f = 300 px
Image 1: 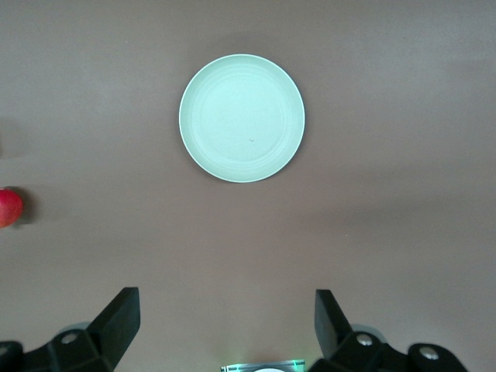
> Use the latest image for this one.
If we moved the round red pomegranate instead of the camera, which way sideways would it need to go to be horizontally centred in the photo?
Right
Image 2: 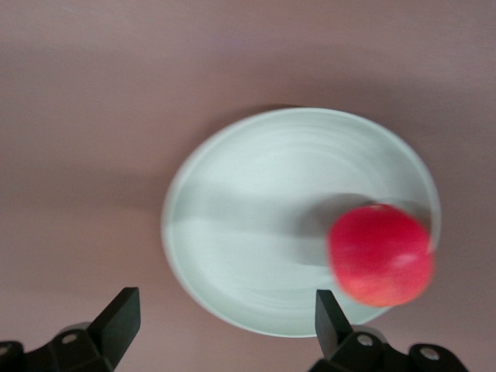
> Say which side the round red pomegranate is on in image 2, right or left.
Right
